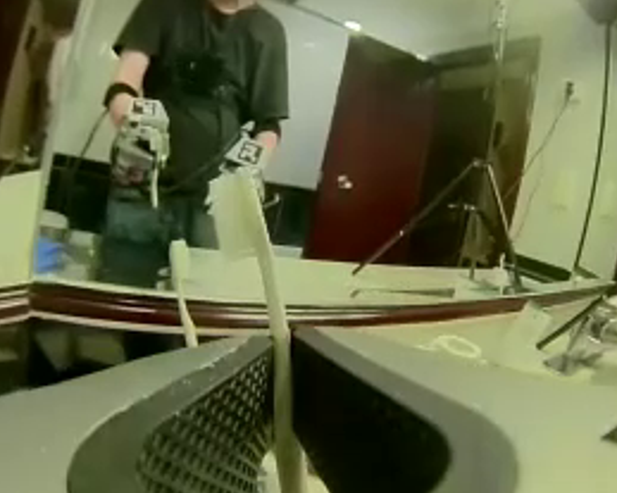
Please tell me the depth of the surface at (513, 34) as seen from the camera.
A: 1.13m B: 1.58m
B
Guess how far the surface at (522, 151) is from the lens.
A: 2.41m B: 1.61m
B
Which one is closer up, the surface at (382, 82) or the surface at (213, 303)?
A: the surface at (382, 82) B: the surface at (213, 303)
B
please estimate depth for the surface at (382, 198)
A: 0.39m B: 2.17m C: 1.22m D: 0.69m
B
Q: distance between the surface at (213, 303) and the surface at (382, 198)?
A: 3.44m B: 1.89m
B
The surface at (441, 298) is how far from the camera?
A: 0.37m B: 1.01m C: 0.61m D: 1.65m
C
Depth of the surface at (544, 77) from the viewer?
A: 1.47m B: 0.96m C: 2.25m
A
